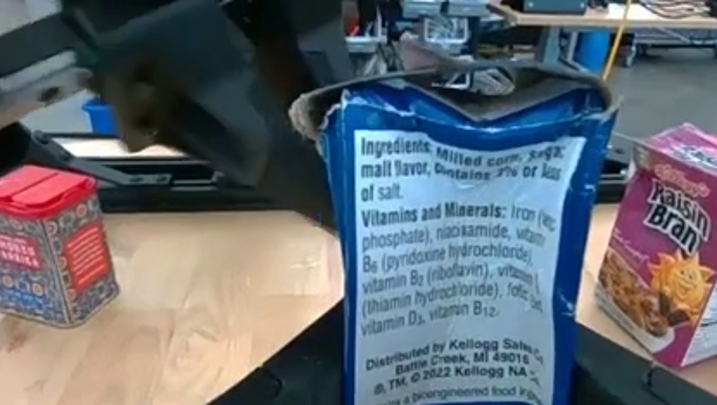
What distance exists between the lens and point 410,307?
71mm

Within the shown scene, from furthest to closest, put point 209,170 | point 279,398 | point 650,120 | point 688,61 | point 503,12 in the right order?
1. point 688,61
2. point 650,120
3. point 503,12
4. point 209,170
5. point 279,398

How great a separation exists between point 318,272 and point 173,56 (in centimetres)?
26.9

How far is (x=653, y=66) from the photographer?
4.356 meters

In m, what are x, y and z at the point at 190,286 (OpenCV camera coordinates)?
(-0.112, 0.056, 0.376)

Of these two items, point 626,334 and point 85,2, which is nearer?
point 85,2

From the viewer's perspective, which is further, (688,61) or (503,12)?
(688,61)

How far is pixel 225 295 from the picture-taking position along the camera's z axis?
1.208ft

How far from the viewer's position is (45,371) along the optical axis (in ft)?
0.999

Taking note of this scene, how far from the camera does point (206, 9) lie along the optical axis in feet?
0.455

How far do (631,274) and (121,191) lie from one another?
37.9 centimetres

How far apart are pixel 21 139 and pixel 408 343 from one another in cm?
14.3

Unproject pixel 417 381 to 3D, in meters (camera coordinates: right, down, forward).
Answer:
(0.008, 0.023, 0.071)

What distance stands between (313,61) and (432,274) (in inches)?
4.03

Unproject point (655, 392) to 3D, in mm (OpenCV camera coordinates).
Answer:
(35, 23, 64)

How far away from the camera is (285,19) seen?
15.7cm

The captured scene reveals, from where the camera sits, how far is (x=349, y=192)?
7.1 cm

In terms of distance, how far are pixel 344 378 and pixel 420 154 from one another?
0.030 metres

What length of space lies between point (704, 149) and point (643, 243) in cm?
6.0

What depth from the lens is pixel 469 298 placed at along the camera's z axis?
0.071 metres

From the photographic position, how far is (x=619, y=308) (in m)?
0.337

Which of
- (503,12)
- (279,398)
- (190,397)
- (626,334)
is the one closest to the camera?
(279,398)
